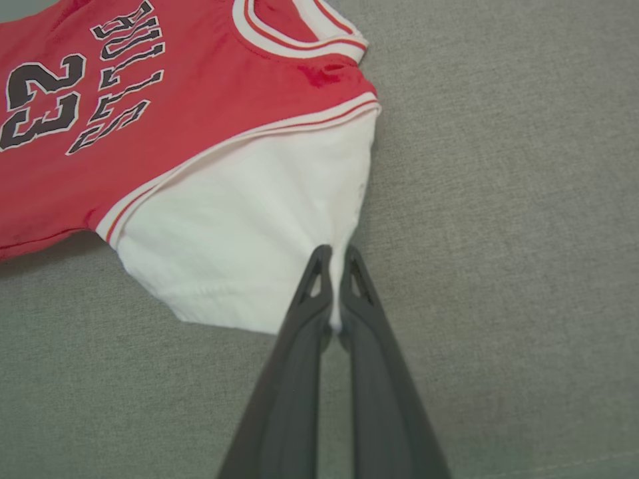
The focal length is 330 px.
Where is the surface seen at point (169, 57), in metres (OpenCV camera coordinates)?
(-0.113, -0.138, 0.246)

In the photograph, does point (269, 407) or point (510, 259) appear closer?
point (269, 407)

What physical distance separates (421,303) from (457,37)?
0.576 ft

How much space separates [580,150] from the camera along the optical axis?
0.169 meters

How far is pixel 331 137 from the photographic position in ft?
0.576

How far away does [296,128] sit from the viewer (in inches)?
7.08

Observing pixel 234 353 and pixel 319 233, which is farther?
pixel 234 353

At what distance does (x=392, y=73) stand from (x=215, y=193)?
5.37 inches

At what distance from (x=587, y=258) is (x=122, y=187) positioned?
0.867 feet

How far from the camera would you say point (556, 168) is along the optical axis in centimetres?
17.0

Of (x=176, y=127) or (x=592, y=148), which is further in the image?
(x=176, y=127)

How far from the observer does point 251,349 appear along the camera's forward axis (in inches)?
7.30

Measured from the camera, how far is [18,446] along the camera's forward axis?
0.685 ft

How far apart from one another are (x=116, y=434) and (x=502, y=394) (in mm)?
219

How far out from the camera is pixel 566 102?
178mm

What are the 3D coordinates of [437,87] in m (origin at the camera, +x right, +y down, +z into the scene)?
(0.074, -0.096, 0.197)

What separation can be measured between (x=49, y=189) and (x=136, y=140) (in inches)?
2.59

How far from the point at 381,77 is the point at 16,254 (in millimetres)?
262

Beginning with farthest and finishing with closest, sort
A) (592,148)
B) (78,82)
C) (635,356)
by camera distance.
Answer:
(78,82) > (592,148) > (635,356)

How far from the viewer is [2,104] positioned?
28.1cm

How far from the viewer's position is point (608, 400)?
144 mm

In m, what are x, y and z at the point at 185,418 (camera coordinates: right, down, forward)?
(-0.076, 0.102, 0.188)

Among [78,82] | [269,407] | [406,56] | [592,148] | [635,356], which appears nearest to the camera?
[269,407]
